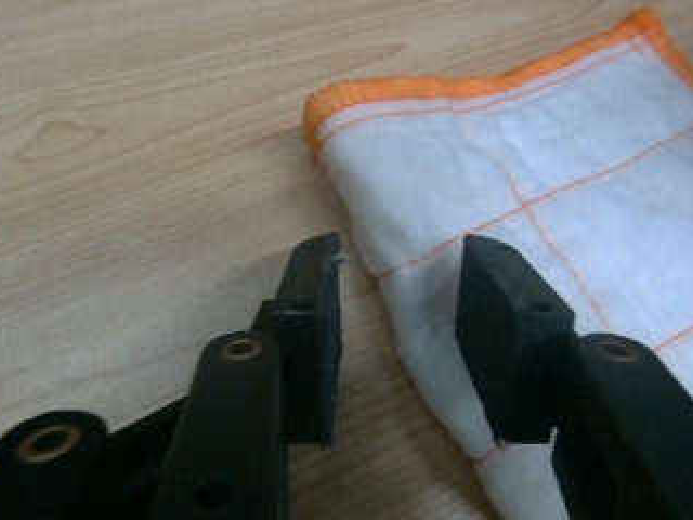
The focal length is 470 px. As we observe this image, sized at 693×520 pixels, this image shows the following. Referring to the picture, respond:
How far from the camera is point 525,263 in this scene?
8.2 centimetres

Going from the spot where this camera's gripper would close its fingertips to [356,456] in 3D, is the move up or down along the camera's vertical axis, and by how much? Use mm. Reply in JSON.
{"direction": "down", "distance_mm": 34}

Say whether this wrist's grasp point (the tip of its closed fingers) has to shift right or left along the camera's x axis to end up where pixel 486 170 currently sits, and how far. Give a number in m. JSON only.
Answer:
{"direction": "right", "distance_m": 0.020}

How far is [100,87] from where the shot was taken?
0.130 m

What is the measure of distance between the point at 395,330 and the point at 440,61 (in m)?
0.097

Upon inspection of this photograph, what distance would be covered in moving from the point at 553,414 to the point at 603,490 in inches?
0.56

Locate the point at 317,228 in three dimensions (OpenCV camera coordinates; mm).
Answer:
(-7, -8, 120)

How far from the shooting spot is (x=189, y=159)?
124 mm

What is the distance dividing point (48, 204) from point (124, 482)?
7.9 cm

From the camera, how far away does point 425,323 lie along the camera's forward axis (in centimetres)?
9.3

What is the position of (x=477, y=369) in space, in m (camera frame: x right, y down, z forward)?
(0.023, 0.019, 0.082)

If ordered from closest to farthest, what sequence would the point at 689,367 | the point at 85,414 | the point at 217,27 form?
the point at 85,414
the point at 689,367
the point at 217,27

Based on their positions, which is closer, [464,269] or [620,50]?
[464,269]

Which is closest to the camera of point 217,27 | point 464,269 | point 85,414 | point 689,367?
point 85,414

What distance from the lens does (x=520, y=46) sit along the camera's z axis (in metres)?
0.159

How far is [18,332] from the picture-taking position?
0.331 feet

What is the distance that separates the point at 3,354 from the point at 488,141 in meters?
0.121

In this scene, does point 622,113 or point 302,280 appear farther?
point 622,113

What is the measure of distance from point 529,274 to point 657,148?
0.099 m

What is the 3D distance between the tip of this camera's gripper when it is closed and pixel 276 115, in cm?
6.1

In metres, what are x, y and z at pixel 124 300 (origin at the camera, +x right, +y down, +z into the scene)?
(-0.050, 0.009, 0.106)

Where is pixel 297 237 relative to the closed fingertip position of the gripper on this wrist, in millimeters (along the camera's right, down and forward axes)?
(-24, -13, 5)

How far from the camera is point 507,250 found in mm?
87

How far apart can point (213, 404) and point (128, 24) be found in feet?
0.422

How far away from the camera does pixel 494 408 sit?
7.5 cm

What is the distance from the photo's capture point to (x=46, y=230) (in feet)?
0.364

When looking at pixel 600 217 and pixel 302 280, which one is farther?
pixel 600 217
